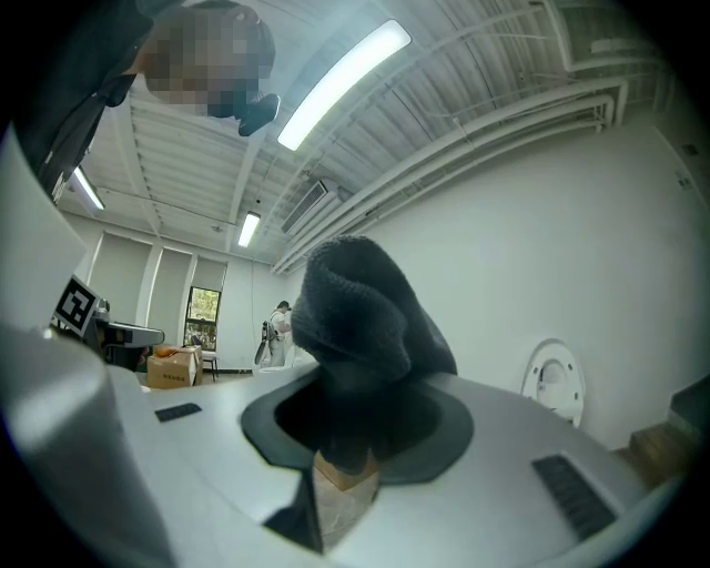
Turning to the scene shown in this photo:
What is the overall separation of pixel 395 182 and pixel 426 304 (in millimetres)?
1224

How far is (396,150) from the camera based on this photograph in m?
1.469

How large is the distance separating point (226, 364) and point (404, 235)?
4121 millimetres

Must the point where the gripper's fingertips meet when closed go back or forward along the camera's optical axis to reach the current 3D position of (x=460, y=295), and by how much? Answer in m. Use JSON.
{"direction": "forward", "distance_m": 1.130}

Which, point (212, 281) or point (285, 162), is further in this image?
point (212, 281)

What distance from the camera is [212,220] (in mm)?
2260

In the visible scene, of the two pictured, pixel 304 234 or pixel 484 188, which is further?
pixel 304 234

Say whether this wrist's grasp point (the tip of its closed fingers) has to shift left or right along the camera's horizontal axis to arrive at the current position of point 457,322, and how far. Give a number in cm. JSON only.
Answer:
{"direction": "right", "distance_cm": 77.4}

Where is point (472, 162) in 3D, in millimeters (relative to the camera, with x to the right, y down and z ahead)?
(977, -1030, 1143)

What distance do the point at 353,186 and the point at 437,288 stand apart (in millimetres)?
1594

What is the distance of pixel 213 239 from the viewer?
2780 millimetres

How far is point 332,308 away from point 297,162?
2.112m

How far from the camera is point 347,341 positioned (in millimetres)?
72

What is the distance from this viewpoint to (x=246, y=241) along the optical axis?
8.391 ft

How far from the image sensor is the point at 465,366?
1.075 m

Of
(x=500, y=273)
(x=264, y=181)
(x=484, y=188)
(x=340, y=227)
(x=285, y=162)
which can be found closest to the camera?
(x=500, y=273)

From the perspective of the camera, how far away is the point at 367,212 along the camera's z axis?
6.980 feet

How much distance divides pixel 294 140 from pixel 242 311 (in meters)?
3.624

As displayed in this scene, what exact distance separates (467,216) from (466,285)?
0.622 m

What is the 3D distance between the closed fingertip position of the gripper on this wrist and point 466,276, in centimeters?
141.7

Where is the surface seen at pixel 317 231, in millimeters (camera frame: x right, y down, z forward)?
(-630, -691, 2334)

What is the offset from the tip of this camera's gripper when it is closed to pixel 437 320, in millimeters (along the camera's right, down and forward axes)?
(656, 297, 1228)

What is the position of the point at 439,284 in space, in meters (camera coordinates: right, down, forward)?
(0.686, 0.049, 1.388)

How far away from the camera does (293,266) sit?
3.827 metres

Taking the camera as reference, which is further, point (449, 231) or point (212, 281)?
point (212, 281)

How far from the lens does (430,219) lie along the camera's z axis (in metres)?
1.572

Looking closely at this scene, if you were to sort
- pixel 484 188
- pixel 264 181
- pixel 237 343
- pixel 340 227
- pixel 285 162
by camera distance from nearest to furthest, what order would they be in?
pixel 484 188 → pixel 285 162 → pixel 264 181 → pixel 340 227 → pixel 237 343
